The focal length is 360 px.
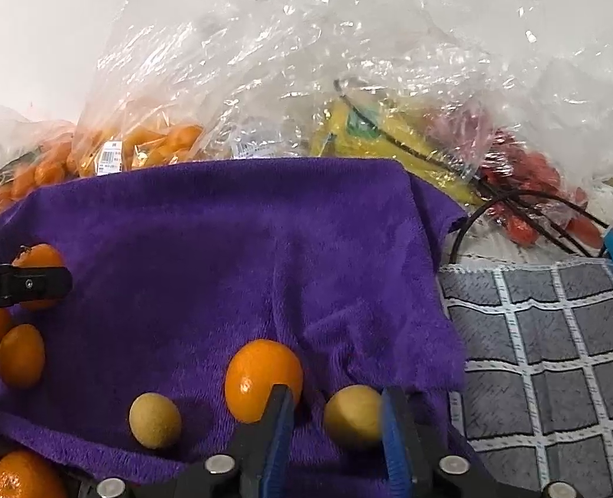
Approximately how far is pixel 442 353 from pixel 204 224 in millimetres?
187

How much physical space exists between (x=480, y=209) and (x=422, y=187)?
41mm

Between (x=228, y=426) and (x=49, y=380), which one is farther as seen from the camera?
(x=49, y=380)

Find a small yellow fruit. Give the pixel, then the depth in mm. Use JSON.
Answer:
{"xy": [352, 416], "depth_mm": 121}

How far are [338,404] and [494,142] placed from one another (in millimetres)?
214

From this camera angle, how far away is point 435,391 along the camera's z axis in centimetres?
11.6

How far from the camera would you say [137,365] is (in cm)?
16.9

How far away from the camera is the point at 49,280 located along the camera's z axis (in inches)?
6.94

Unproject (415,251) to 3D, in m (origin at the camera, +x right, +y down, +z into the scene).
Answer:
(0.053, 0.000, 0.173)

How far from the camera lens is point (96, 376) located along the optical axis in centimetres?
16.4

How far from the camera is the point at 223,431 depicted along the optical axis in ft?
0.455

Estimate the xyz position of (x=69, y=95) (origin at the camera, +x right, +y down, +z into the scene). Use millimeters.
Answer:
(-309, -213, 370)

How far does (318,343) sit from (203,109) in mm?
254

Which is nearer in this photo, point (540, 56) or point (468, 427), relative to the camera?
point (468, 427)

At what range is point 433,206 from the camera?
212mm

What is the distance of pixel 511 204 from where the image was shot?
224mm

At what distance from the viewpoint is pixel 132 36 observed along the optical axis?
0.276 m

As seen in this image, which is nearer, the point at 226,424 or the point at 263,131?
the point at 226,424
